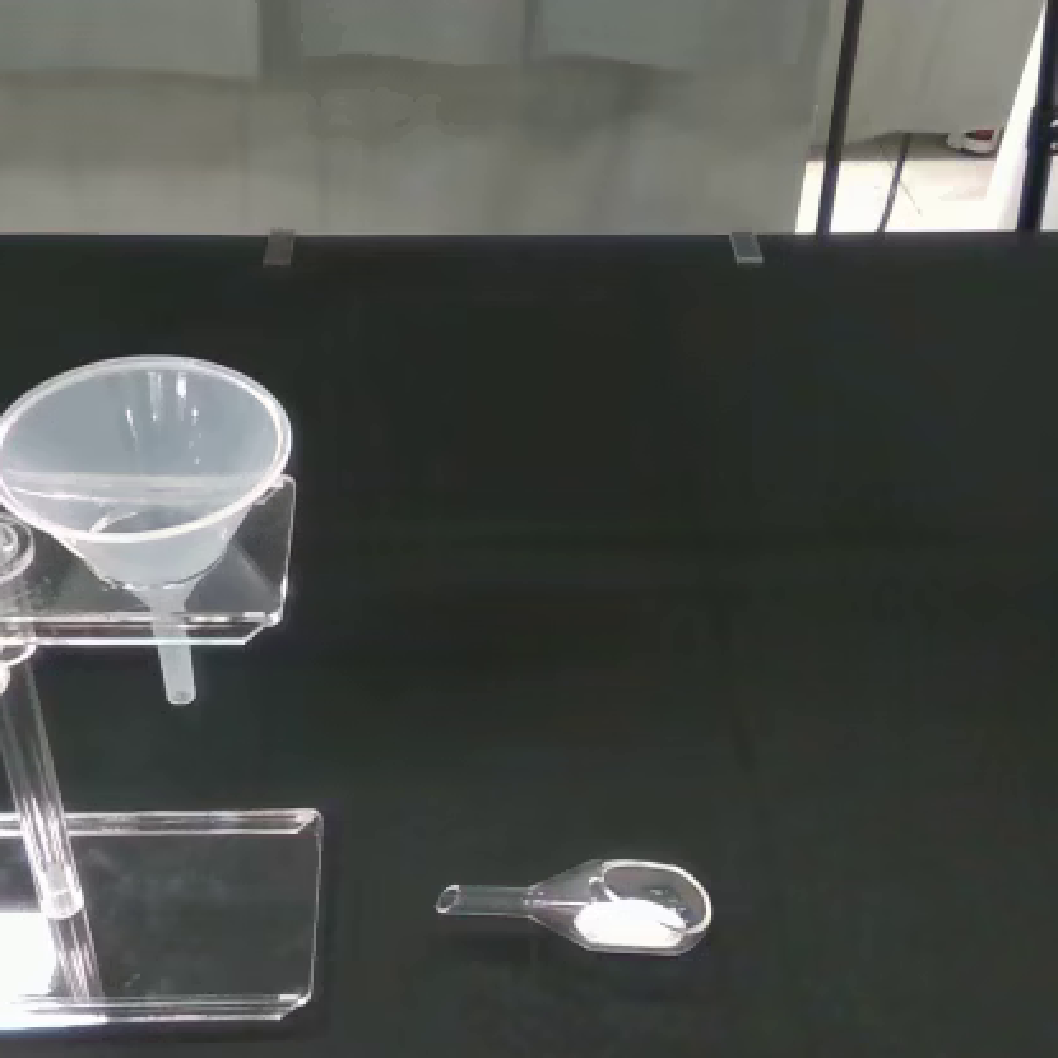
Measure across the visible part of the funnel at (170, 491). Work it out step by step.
Real span ~ 7.7 cm
Edge pixels: (86, 564), (275, 401)
Span in the image = sqrt((275 - 86)**2 + (564 - 401)**2) = 250 px
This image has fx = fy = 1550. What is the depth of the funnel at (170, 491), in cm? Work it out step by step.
Distance from the camera = focal length * real span / span in the image = 1550 * 7.7 / 250 = 47.7 cm
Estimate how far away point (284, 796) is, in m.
0.663
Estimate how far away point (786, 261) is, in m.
1.036
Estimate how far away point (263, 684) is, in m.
0.716
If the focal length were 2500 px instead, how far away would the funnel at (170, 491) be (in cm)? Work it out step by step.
Distance from the camera = focal length * real span / span in the image = 2500 * 7.7 / 250 = 77.0 cm
